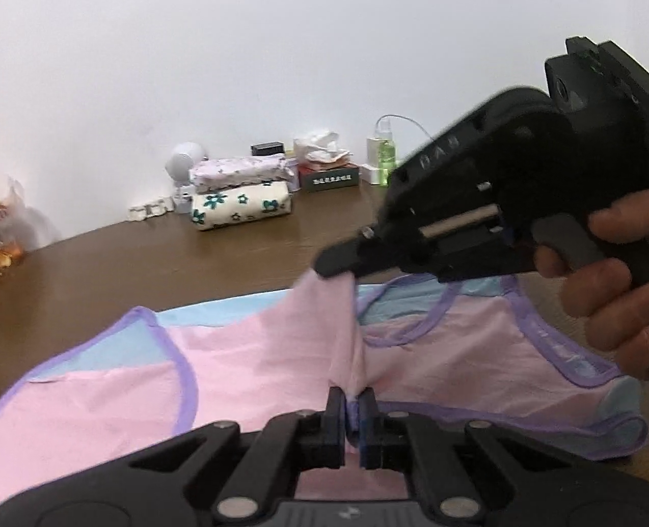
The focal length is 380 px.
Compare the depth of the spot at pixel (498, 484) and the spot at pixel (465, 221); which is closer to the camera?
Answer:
the spot at pixel (498, 484)
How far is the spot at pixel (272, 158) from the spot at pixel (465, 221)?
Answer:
approximately 41.9 cm
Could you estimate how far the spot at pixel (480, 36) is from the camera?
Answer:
approximately 70.9 cm
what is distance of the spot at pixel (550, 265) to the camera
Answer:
approximately 15.8 cm
